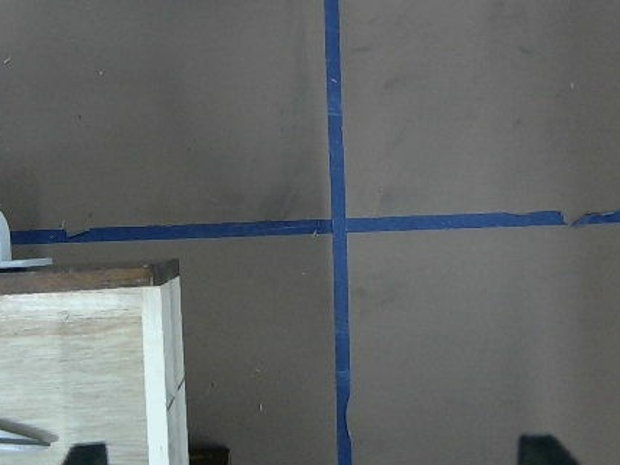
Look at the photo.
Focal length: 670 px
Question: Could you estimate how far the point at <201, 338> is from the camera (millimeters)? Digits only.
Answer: 469

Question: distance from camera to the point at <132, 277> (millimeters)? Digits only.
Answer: 275

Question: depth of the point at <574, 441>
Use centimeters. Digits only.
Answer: 49.1

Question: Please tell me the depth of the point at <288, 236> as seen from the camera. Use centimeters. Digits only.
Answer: 46.6

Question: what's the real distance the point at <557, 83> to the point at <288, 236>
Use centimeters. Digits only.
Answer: 21.1

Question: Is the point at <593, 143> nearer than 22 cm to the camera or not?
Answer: no

